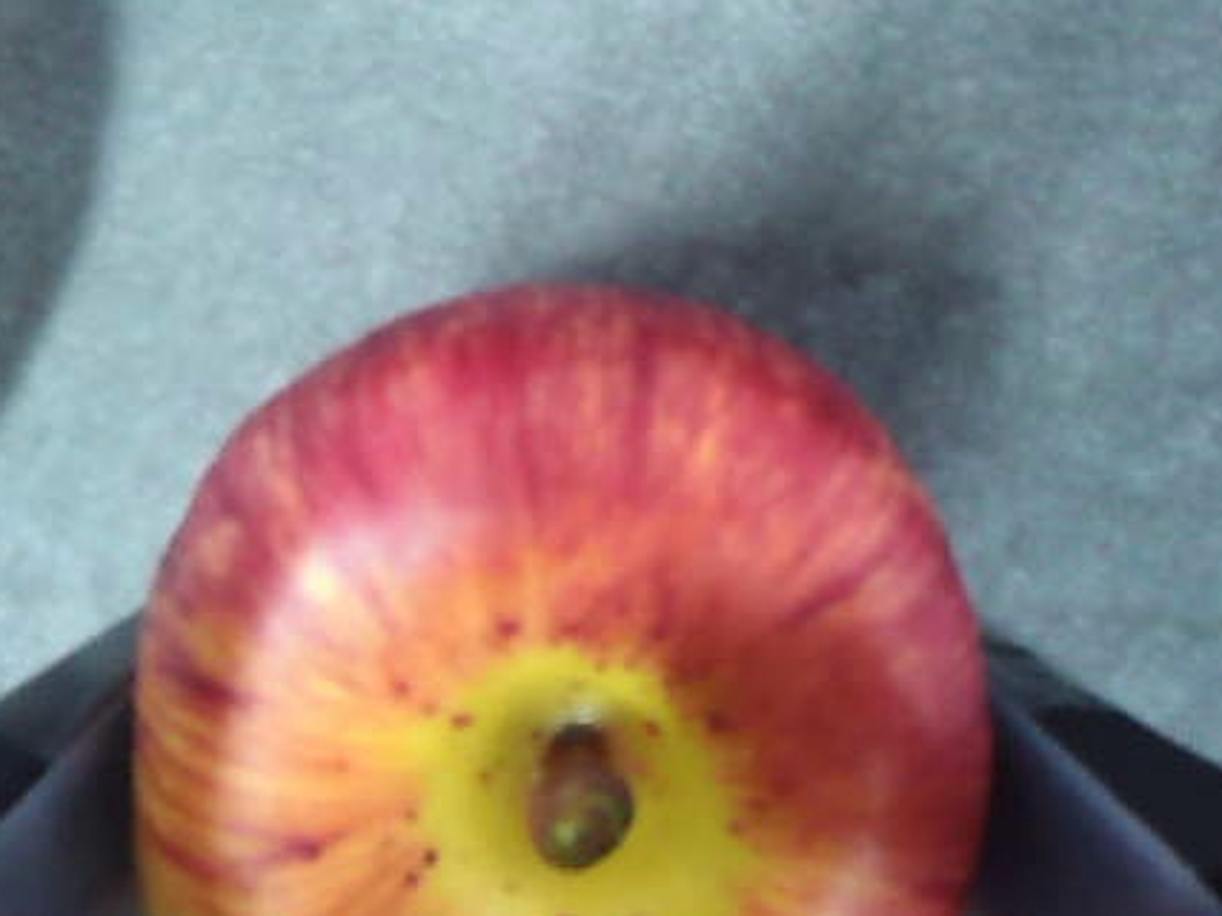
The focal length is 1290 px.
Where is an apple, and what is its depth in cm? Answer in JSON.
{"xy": [562, 625], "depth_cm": 9.4}
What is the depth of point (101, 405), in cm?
15.9
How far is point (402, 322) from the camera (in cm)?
10.8
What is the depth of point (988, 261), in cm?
15.0
